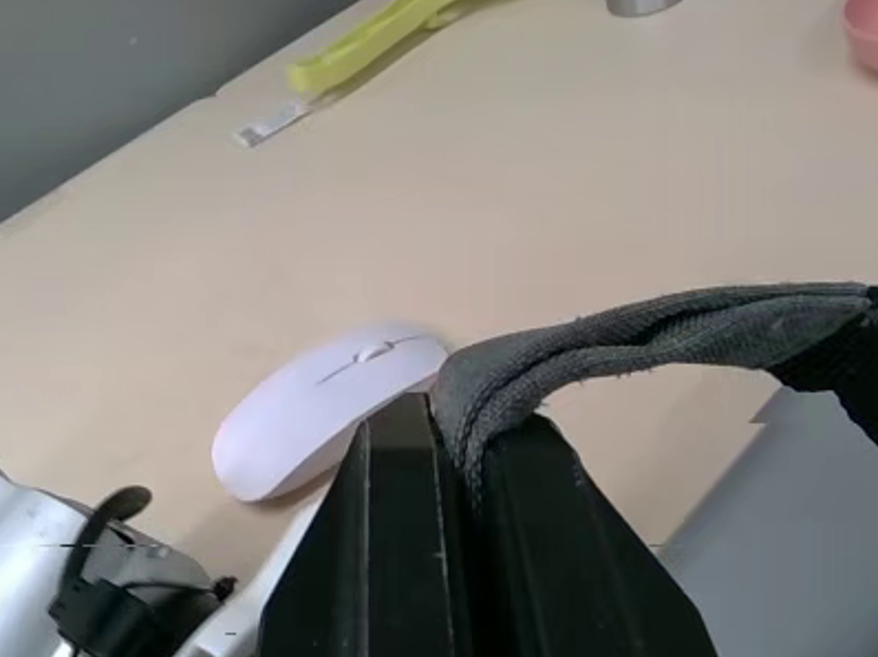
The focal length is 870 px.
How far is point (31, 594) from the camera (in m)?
0.215
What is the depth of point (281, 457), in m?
0.337
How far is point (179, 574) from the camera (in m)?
0.222
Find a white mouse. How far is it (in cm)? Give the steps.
Location: (290, 433)
Edges: (225, 486), (413, 326)
Apparent size = √((413 − 225)² + (486 − 326)²) = 247 px
True size ≈ 10.4 cm
Depth = focal length × true size / apparent size = 870 × 10.4 / 247 = 36.6 cm
